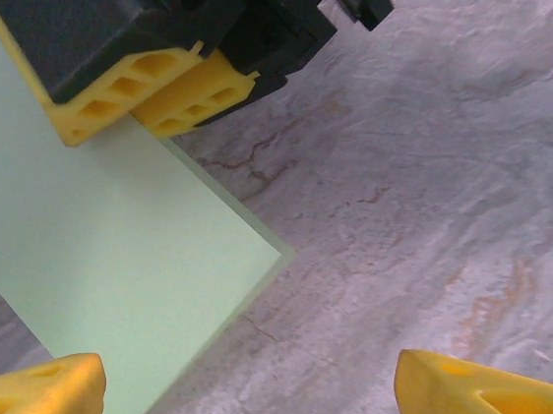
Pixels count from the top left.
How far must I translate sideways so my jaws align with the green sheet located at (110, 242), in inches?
left: 1.9
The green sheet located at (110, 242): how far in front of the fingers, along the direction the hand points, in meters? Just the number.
0.050
